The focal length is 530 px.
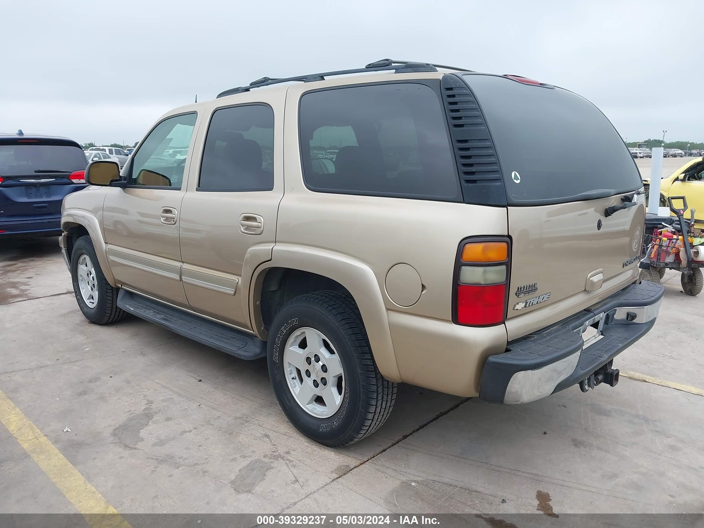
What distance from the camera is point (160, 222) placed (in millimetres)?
3832

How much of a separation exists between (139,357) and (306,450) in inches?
78.5

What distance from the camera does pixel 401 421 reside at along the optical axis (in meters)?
3.31

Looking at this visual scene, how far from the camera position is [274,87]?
3.32 metres

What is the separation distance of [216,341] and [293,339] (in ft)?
2.45

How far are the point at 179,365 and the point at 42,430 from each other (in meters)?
1.11

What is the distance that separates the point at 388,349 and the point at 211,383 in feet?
6.03

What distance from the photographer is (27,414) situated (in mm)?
3402

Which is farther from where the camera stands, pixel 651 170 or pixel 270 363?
pixel 651 170

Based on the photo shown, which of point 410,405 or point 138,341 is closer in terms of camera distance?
point 410,405

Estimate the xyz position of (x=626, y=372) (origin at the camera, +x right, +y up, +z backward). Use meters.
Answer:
(2.09, -0.82, -4.03)

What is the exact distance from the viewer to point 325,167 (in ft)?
9.55

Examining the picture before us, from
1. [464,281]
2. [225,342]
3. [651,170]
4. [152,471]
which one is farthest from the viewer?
[651,170]

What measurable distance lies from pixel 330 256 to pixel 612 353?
158cm

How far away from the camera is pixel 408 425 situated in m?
3.26

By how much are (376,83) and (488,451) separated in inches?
83.2

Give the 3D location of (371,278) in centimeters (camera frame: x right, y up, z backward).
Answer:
(9, -7, -251)

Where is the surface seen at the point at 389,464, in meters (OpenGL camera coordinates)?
(0.20, -1.08, -2.86)

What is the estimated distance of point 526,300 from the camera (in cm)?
242

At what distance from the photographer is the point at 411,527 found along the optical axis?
94.2 inches

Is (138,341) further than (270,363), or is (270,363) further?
(138,341)

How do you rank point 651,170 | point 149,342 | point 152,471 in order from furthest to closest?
point 651,170 → point 149,342 → point 152,471

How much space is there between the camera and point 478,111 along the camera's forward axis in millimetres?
2391
